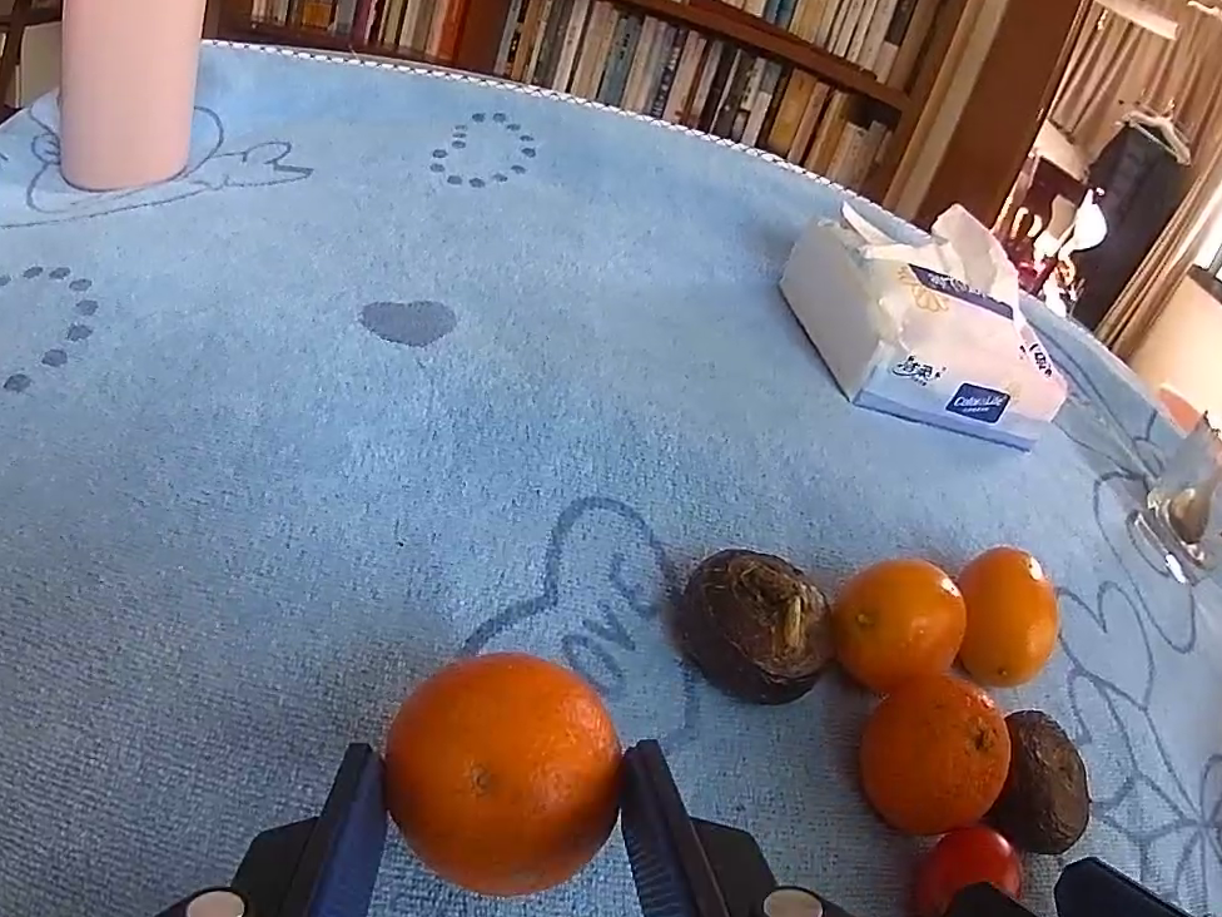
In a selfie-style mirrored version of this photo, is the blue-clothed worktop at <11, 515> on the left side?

No

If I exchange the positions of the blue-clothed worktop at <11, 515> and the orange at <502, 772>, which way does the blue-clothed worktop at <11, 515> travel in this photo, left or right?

Right

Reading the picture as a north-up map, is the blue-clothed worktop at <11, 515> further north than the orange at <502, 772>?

Yes

